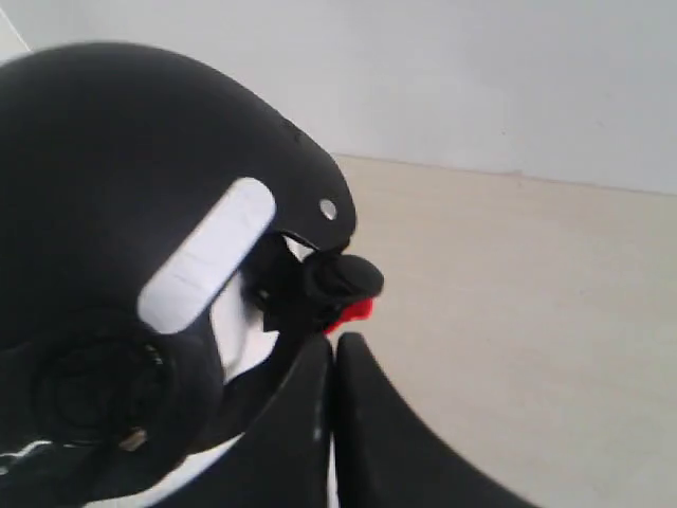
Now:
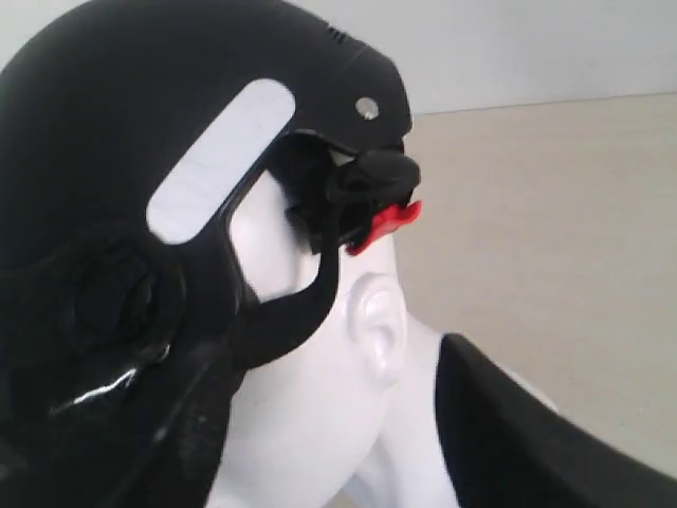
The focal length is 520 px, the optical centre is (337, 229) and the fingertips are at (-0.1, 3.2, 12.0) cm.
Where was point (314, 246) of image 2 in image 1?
[267, 324]
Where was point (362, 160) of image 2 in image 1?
[340, 267]
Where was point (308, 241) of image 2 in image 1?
[260, 318]
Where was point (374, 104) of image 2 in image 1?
[333, 205]
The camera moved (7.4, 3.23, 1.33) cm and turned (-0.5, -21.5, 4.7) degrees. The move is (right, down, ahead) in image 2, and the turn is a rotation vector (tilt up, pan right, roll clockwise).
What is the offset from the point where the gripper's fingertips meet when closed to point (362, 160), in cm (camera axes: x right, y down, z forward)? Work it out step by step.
In image 1: (340, 267)
Lens distortion: small
Without the rotation = (340, 267) rotated by (0.5, 21.5, -4.7) degrees = (548, 256)
Disparity in x = 548 - 362 = 186 px
Pixels from centre = 548 - 337 = 211 px
Depth = (focal length * move right - pixels from centre * move ahead) / disparity = (520 * 7.4 - 211 * 1.33) / 186 = (3848 - 280.63) / 186 = 3567.37 / 186 = 19.2 cm
Right of the camera = (x - centre x) * depth / focal length = (362 - 337) * 19.2 / 520 = 0.9 cm
Down from the camera = (y - centre y) * depth / focal length = (160 - 229) * 19.2 / 520 = -2.5 cm
Offset = (right, down, depth) - fingertips = (0.9, -2.5, 19.2) - (-0.1, 3.2, 12.0) = (1.0, -5.7, 7.2) cm
Between the fingers? no
